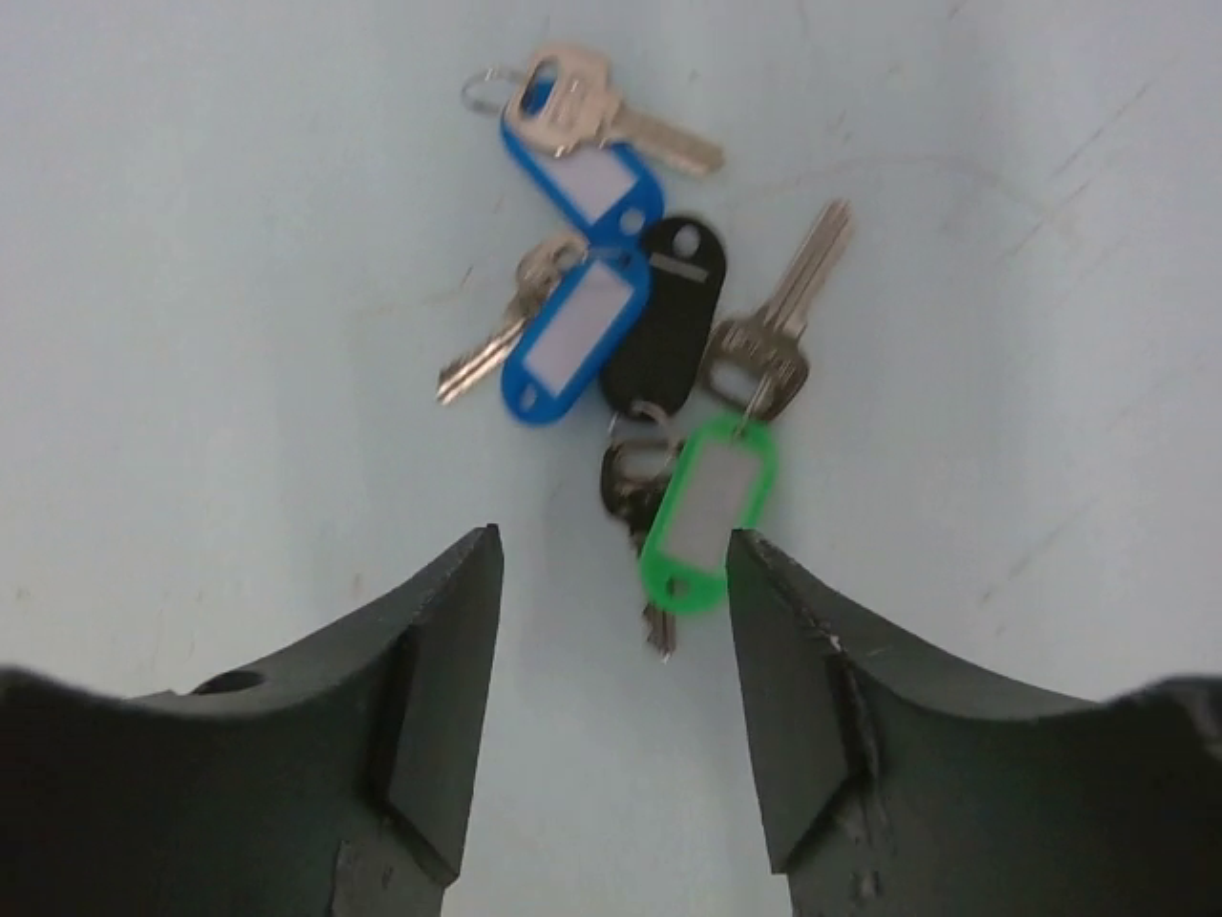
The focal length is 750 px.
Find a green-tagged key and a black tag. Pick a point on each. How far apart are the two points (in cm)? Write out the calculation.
Green-tagged key: pixel (705, 509), depth ≈ 17.9 cm
Black tag: pixel (669, 316), depth ≈ 17.6 cm
Gap in the image plane ≈ 4.6 cm
Depth gap = 17.9 − 17.6 = 0.3 cm
Total distance = √(gap in the image plane² + depth gap²) = √(4.6² + 0.3²) = 4.6 cm
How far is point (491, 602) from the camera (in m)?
0.146
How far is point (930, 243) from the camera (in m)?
0.169
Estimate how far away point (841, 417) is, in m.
0.174
